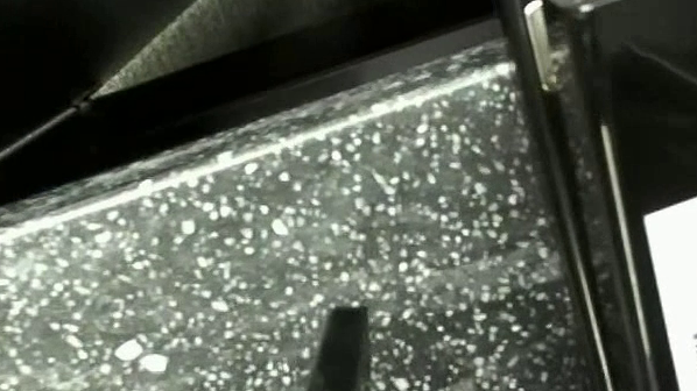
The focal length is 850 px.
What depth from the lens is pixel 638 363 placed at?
167 mm

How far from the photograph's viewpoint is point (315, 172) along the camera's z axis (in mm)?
212

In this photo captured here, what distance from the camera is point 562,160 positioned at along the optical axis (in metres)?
0.198

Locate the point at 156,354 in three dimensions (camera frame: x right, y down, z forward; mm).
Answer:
(-49, 42, 227)

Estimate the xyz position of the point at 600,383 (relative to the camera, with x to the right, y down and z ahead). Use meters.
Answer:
(0.066, 0.049, 0.215)

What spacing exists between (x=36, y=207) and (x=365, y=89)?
3.44 inches

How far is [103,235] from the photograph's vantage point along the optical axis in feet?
0.718

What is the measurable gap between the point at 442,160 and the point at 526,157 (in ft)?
0.069

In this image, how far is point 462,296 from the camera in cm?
22.0

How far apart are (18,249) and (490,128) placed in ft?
0.392

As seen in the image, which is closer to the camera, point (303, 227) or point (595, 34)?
point (595, 34)

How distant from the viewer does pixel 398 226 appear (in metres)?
0.215

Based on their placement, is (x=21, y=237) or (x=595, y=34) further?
(x=21, y=237)

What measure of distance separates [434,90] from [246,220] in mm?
56

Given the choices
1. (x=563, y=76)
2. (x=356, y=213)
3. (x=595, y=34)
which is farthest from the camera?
(x=356, y=213)

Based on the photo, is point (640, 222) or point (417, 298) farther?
point (417, 298)

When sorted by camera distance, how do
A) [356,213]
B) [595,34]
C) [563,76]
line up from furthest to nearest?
[356,213]
[563,76]
[595,34]

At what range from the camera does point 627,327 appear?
16.6 centimetres

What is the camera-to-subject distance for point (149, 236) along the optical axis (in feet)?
0.716

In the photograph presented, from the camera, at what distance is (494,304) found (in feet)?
0.724

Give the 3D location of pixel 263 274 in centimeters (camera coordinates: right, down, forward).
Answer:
(-2.1, 2.0, 22.0)

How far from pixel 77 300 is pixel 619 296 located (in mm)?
135

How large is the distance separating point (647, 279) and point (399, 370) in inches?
3.37
